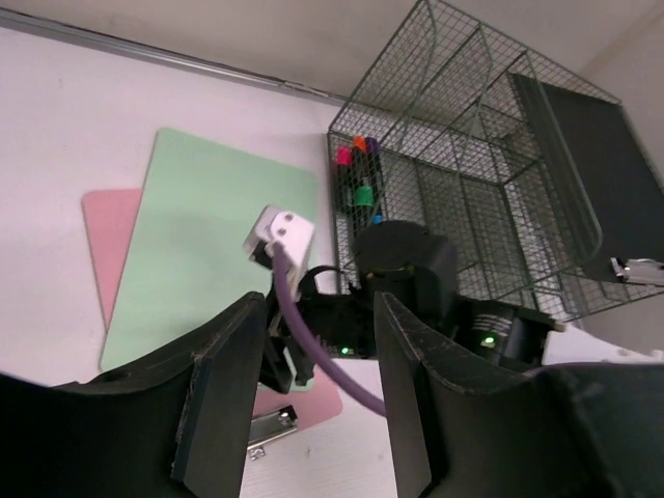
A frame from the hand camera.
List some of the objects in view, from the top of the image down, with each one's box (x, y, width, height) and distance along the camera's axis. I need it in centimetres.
wire mesh desk organizer: [328, 0, 335, 320]; 79.2 cm
black clipboard: [510, 74, 154, 208]; 50.7 cm
green sheet: [101, 129, 216, 241]; 45.0 cm
colored marker: [336, 146, 18, 67]; 58.5 cm
pink clipboard: [82, 189, 260, 242]; 43.1 cm

